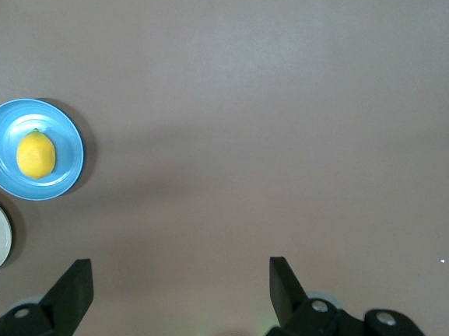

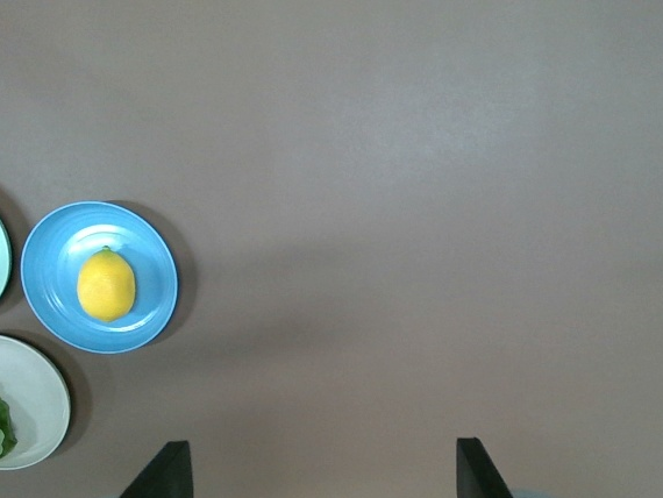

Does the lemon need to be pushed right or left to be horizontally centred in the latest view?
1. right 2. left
1.
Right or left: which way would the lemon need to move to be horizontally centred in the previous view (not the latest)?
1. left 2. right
2.
